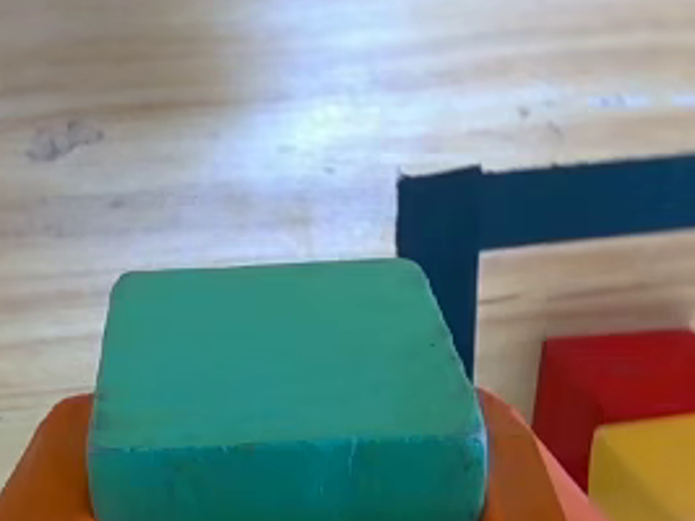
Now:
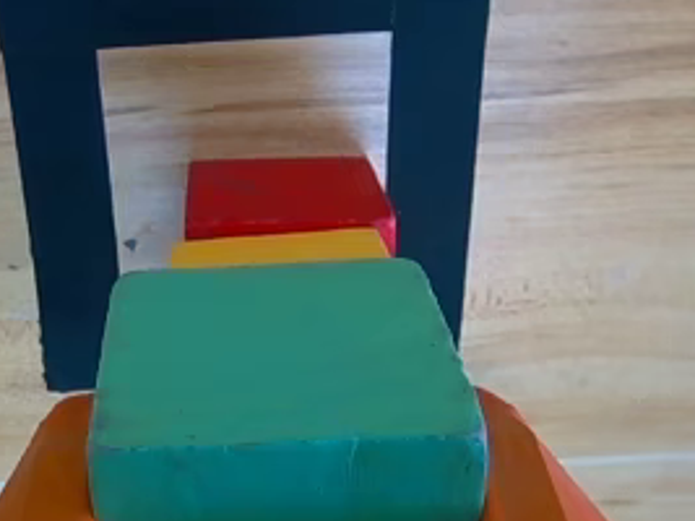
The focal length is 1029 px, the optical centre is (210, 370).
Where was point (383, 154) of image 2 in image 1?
out of view
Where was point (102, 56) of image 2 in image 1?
[483, 257]
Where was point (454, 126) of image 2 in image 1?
out of view
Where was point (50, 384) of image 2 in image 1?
out of view
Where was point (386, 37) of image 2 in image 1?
out of view
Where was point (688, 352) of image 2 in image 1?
out of view
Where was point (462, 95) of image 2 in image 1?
out of view
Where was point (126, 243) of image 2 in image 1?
hidden
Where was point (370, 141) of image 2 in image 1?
out of view
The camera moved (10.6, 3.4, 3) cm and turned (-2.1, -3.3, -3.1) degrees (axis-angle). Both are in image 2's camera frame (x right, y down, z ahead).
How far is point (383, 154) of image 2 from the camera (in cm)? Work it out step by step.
Match in image 1: out of view, so can't triangulate
Estimated depth ≈ 22.7 cm
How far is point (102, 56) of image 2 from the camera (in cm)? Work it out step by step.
Match in image 1: (483, 257)
Lens distortion: small
With the camera's turn undone = (483, 257) rotated by (2.1, 3.3, 3.1) degrees = (556, 233)
Parallax in x = 556 - 102 = 454 px
Pixels from centre = 556 - 210 = 346 px
Depth = (focal length × move right - pixels from centre × move ahead) / parallax = (1029 × 10.6 - 346 × 3) / 454 = (10907.4 - 1038) / 454 = 9869.4 / 454 = 21.7 cm
